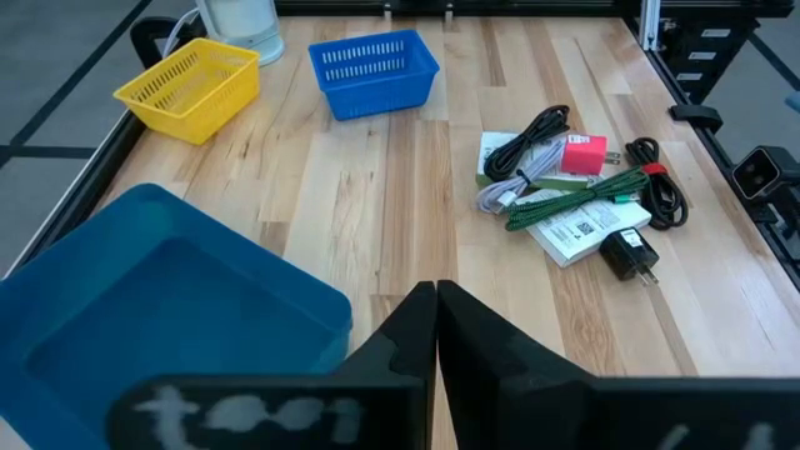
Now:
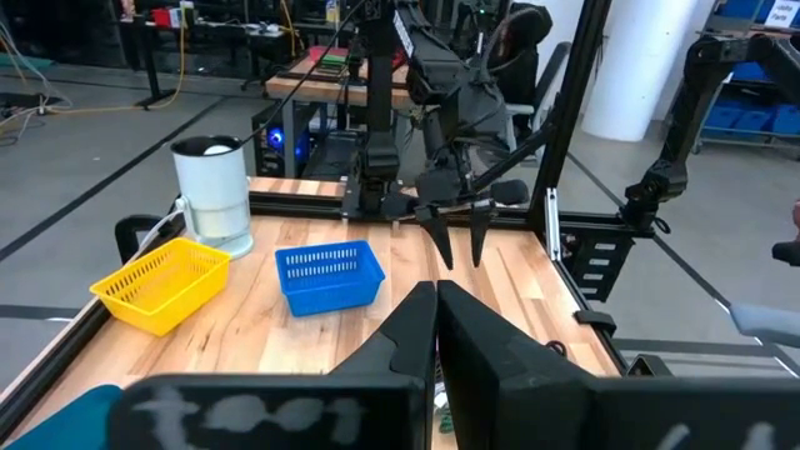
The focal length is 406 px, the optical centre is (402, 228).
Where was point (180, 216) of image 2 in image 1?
[198, 17]
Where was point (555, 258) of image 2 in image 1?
[649, 47]
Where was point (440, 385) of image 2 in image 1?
[507, 182]
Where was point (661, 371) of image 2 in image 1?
[787, 167]
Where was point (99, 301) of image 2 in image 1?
[129, 111]
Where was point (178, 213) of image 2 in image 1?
[194, 12]
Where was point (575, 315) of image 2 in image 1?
[670, 111]
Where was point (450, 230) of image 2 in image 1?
[516, 20]
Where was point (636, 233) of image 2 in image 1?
[766, 9]
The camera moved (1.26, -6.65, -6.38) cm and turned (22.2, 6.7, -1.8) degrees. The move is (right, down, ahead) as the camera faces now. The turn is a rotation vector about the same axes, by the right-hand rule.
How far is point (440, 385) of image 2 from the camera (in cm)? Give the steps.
Match in image 1: (507, 182)
Lens distortion: small
With the camera's turn undone = (507, 182) rotated by (-22.2, -6.7, 1.8) degrees = (459, 344)
Shift in y = 344 - 385 = -41 px
Pixels from centre = 344 - 228 = 116 px
Depth = (focal length * move down - pixels from centre * move ahead) / shift = (406 * (-6.65) - 116 * (-6.38)) / (-41) = (-2699.9 - (-740.08)) / (-41) = -1959.82 / (-41) = 47.8 cm
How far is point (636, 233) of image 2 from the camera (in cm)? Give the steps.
Match in image 1: (766, 9)
Lens distortion: small
With the camera's turn undone = (766, 9) rotated by (-22.2, -6.7, 1.8) degrees = (660, 202)
Shift in y = 202 - 233 = -31 px
Pixels from centre = 202 - 228 = -26 px
Depth = (focal length * move down - pixels from centre * move ahead) / shift = (406 * (-6.65) - (-26) * (-6.38)) / (-31) = (-2699.9 - 165.88) / (-31) = -2865.78 / (-31) = 92.4 cm
